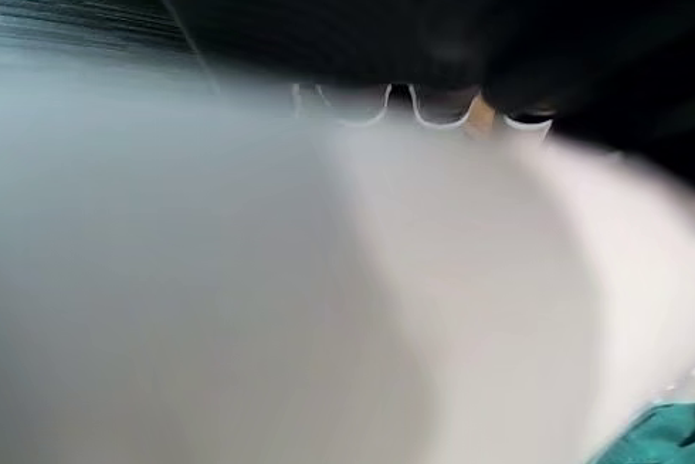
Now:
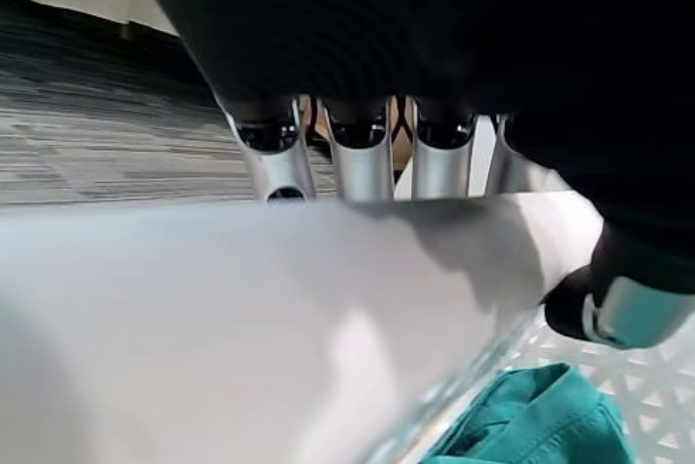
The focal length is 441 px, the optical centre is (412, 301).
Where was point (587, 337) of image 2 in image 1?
on the gripper
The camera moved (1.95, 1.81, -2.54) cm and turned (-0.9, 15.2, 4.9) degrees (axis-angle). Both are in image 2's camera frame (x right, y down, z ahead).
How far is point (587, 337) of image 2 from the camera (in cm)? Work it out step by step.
In image 1: it moves with the camera, so can't triangulate
Estimated depth ≈ 10.1 cm
